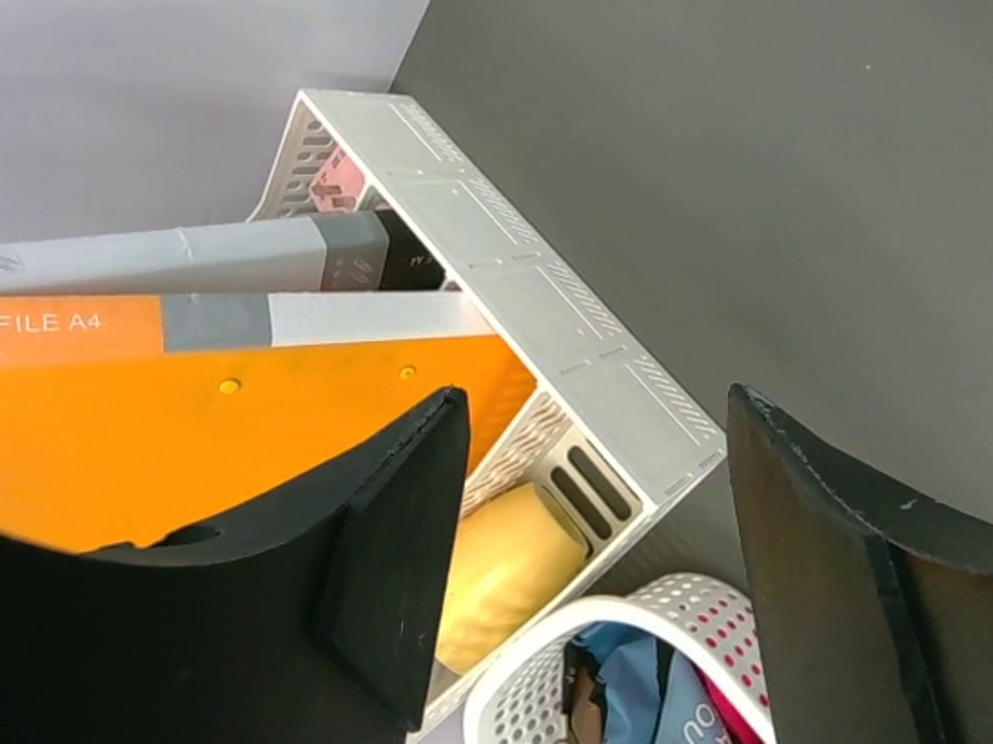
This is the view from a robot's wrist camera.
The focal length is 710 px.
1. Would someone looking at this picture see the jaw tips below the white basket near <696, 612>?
no
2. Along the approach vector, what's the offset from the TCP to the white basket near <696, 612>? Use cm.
3.8cm
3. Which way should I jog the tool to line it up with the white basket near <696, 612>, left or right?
right
